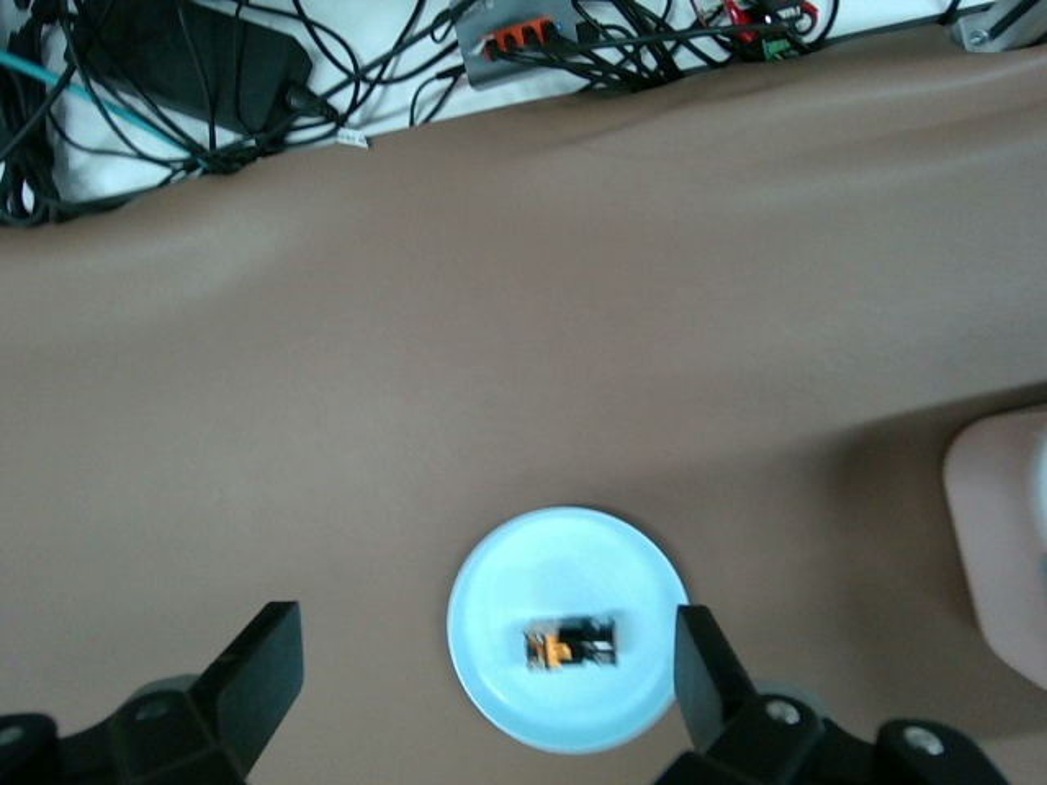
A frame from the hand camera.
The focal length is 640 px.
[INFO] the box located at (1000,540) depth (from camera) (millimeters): 403
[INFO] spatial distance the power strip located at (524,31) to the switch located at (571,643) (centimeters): 47.4
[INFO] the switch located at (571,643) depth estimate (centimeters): 46.8
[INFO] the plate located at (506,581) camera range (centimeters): 49.8
